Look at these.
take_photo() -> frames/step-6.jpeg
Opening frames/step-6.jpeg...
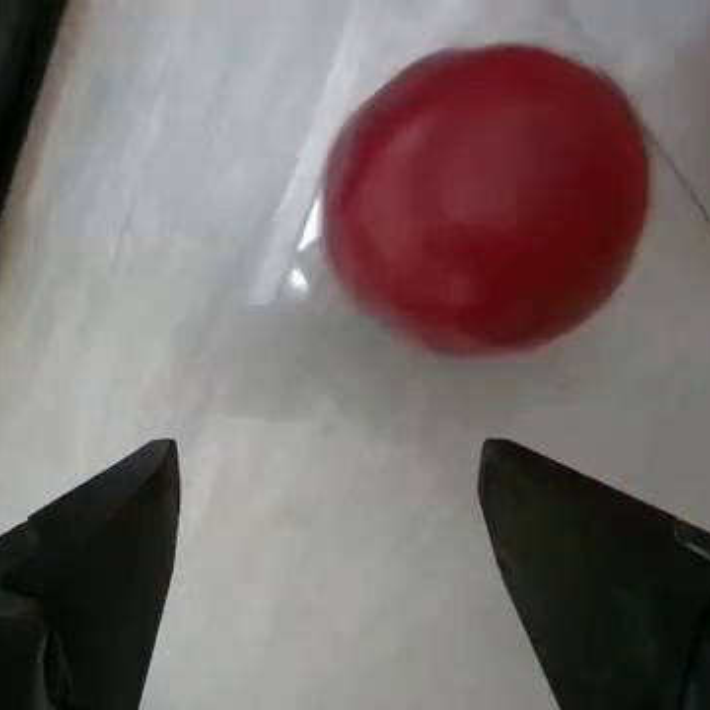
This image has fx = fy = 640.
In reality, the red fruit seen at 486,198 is 7 centimetres wide.
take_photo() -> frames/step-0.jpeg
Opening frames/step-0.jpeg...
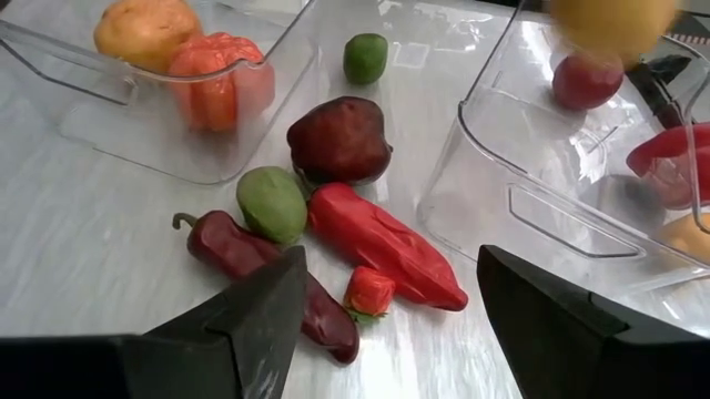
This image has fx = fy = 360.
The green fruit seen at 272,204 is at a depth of 23 centimetres.
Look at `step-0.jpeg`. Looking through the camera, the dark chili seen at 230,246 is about 21 centimetres away.
